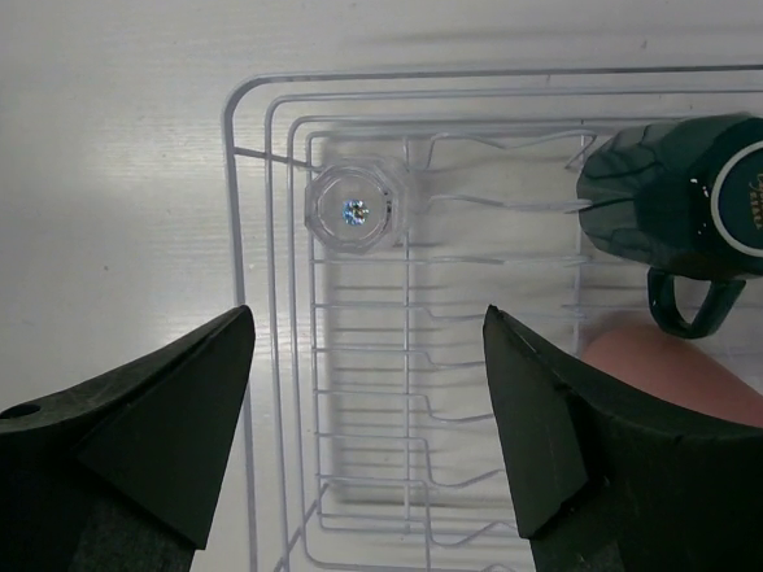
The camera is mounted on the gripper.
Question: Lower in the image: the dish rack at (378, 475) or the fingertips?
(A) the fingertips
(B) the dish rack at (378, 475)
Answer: (B) the dish rack at (378, 475)

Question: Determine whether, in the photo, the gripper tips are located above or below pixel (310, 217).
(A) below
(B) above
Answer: (A) below

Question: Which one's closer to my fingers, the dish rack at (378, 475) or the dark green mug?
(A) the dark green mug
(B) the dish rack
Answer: (A) the dark green mug

